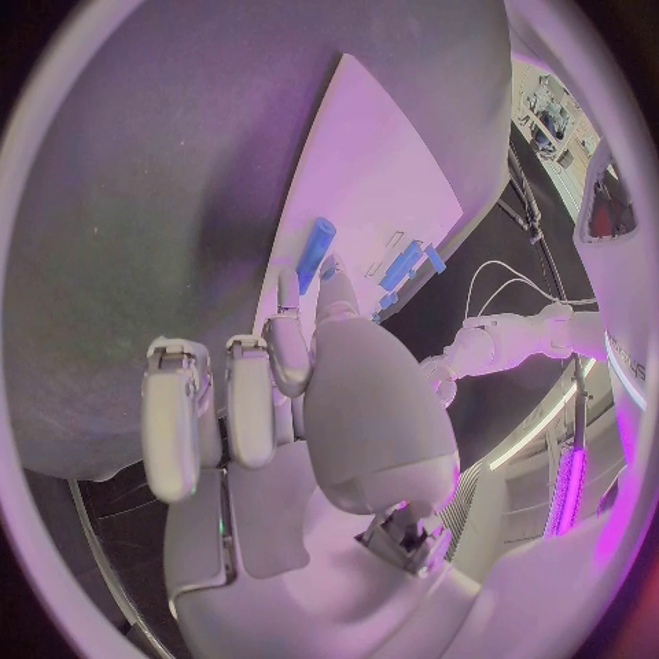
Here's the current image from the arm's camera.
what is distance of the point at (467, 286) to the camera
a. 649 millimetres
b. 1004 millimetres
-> a. 649 millimetres
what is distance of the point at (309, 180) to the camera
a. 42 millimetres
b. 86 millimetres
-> b. 86 millimetres
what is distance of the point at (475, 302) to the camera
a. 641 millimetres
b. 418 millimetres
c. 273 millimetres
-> a. 641 millimetres
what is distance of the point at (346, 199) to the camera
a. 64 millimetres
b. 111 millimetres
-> b. 111 millimetres
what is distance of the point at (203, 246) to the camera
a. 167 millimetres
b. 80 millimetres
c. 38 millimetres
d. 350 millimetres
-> b. 80 millimetres
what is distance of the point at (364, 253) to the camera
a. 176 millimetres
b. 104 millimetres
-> a. 176 millimetres
